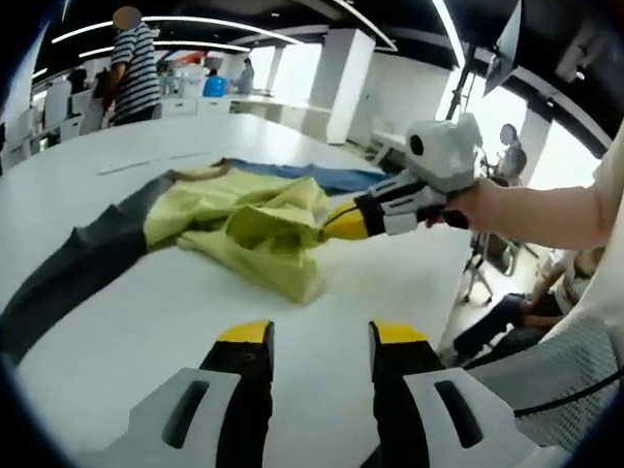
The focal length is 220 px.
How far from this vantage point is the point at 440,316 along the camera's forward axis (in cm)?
20.7

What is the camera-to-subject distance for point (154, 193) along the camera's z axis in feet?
0.85

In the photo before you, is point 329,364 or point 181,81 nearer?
point 329,364

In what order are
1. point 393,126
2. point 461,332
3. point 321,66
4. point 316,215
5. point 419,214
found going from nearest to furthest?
point 419,214, point 316,215, point 461,332, point 393,126, point 321,66

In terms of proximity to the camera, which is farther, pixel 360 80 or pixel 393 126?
pixel 360 80

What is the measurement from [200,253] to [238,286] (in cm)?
6.1

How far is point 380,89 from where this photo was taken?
3740 millimetres

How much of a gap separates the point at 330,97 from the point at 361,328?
168.21 inches

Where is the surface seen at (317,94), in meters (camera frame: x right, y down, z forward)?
(0.091, -2.729, 3.679)

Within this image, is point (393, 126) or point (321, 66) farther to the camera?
point (321, 66)

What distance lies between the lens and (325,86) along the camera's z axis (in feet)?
11.44

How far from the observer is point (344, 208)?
0.751 ft

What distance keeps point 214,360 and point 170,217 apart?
20.0 cm

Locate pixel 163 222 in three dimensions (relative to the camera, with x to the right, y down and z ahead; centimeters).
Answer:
(-16.6, -1.2, 20.4)

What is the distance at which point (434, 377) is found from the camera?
0.186ft

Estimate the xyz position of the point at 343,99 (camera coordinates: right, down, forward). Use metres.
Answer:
(0.581, -2.552, 3.583)

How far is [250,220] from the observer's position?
21.6 cm

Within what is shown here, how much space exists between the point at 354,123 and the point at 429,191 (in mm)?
4902

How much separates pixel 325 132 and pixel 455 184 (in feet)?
12.61

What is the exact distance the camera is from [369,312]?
0.642ft

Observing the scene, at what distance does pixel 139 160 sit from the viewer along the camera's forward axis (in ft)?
1.16

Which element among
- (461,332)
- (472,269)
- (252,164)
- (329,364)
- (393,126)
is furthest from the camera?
(393,126)

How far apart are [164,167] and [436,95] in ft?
15.16
